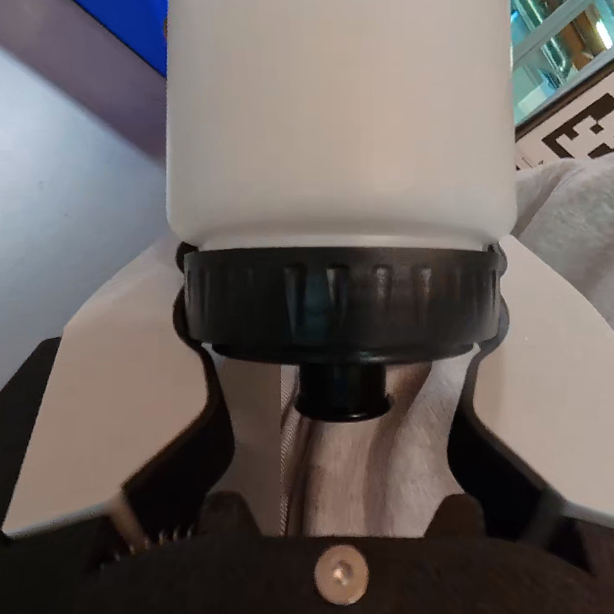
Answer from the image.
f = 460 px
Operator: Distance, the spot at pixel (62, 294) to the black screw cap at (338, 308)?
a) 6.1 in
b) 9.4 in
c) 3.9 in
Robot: a
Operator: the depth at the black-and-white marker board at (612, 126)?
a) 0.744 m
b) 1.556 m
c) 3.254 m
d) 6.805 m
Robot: a
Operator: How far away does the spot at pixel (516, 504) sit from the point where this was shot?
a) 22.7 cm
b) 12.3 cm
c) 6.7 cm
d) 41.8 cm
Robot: c
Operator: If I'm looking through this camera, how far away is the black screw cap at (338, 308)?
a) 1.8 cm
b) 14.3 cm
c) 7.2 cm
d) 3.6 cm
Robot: c
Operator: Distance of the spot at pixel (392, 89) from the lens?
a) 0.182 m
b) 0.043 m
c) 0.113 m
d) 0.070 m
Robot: d
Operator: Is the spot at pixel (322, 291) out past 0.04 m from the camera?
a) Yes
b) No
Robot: a
